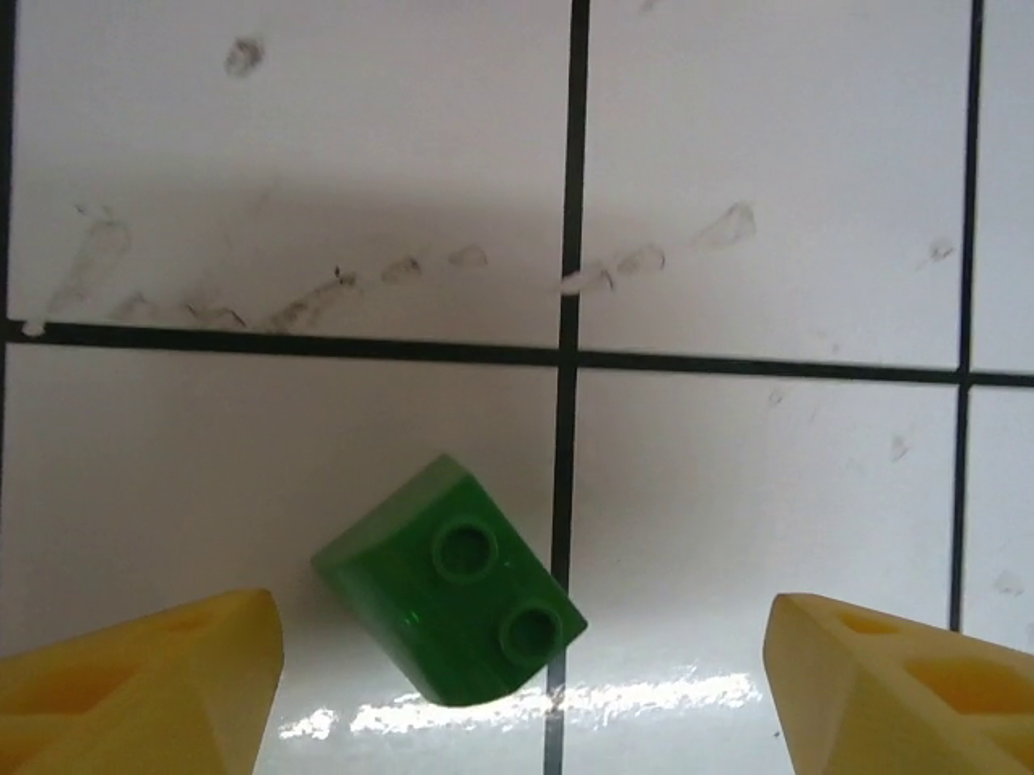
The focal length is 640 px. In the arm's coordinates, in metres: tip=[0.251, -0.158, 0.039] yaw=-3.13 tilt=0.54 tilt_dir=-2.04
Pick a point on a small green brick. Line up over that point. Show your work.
Small green brick: at (449, 601)
Spot straight below the gripper: (523, 623)
Error right in the image ≈ -0.010 m
Error up in the image ≈ 0.003 m
Image right, in the arm's axes = (cos(yaw), sin(yaw)) = (cos(-3.13), sin(-3.13)) = (-1.000, -0.012)
Image up, in the arm's axes = (-sin(yaw), cos(yaw)) = (0.012, -1.000)
Move = error right * image right + error up * image up = -0.010 * (-1.000, -0.012) + 0.003 * (0.012, -1.000) = (0.010, -0.003) m
Target = tip + move = (0.251, -0.158) + (0.010, -0.003) = (0.261, -0.161) m
Distance to move = sqrt(0.010^2 + (-0.003)^2) = 0.010 m
Lined up before moving (within 0.02 m)? 0.010 < 0.02, so yes
